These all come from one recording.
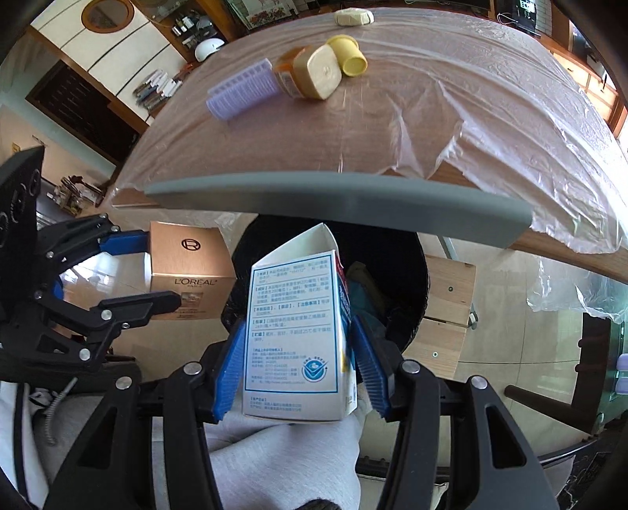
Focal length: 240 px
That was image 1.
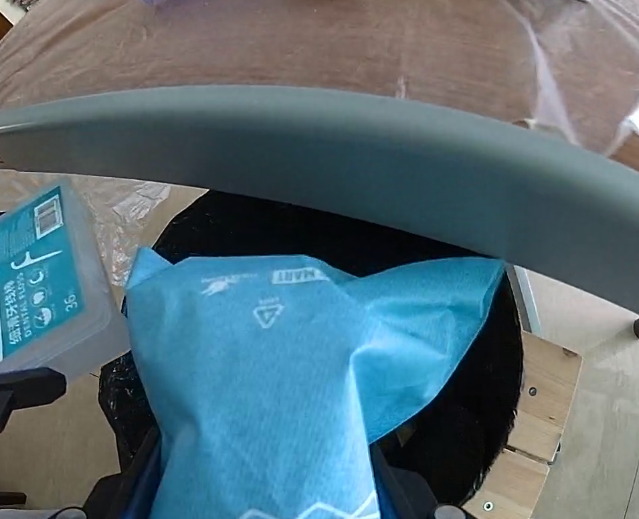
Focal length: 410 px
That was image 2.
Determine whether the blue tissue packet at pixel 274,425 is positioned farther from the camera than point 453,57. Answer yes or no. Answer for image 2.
No.

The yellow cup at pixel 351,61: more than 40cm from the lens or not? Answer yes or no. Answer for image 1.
No.

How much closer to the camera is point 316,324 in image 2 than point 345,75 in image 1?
8cm.

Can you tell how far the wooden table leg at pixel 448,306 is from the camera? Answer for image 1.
39cm.

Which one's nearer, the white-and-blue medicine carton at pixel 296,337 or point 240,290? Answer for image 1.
The white-and-blue medicine carton at pixel 296,337.

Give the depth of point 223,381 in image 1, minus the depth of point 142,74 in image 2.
-6cm.

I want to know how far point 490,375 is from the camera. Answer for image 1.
64cm.

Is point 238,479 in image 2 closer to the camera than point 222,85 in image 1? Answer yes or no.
Yes.

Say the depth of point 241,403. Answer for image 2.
8cm.

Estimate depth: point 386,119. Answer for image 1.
14cm.

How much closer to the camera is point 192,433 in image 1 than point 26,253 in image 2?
8cm.

